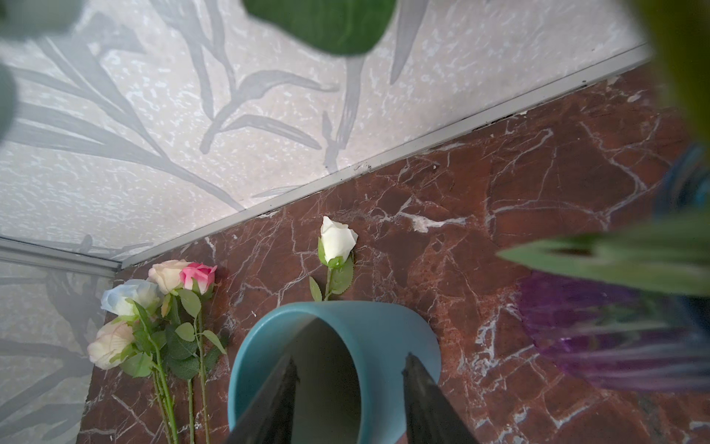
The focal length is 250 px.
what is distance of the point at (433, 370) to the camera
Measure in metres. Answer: Maybe 0.231 metres.
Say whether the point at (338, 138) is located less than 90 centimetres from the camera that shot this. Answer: Yes.
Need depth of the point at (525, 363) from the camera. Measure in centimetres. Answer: 24.5 centimetres or so.
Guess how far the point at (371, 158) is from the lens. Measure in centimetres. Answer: It's 40.8 centimetres away.
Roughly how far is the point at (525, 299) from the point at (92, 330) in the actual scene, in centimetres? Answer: Somewhere around 82.3 centimetres.
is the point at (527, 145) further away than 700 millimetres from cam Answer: No.
